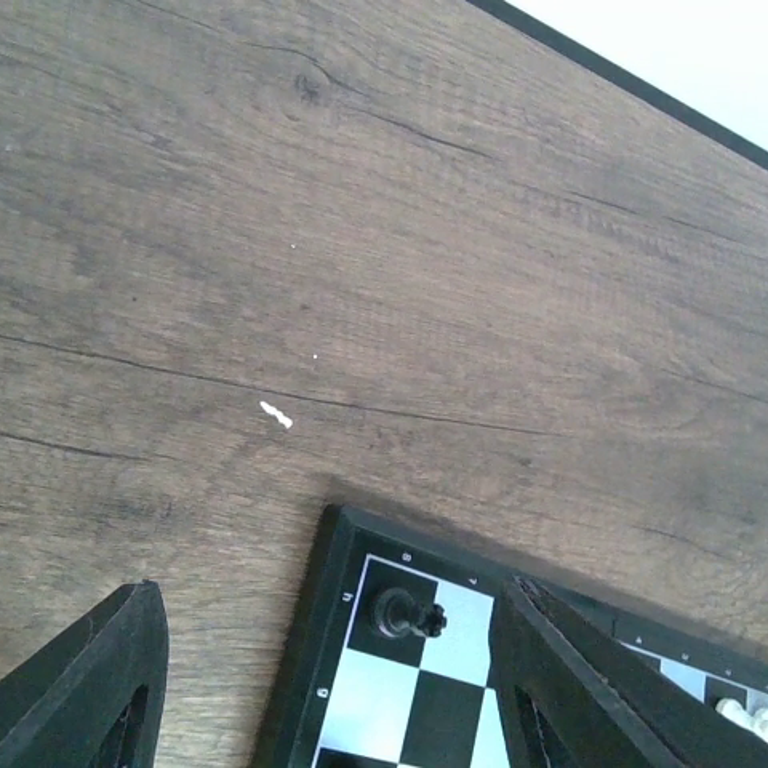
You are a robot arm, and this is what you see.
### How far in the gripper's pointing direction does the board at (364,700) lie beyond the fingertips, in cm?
7.8

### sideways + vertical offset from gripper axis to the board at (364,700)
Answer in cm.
1.2 to the right and 11.6 down

